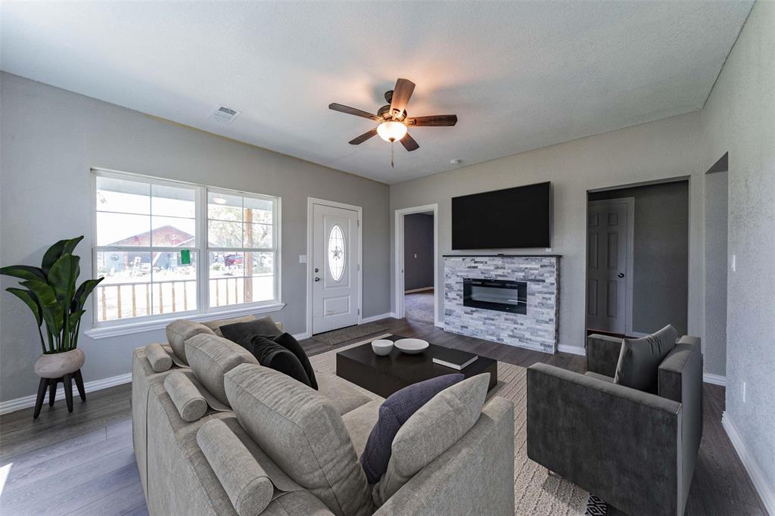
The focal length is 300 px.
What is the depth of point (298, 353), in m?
1.746
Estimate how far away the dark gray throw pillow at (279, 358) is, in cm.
147.1
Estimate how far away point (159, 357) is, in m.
1.575
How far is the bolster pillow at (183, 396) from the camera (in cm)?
113.3
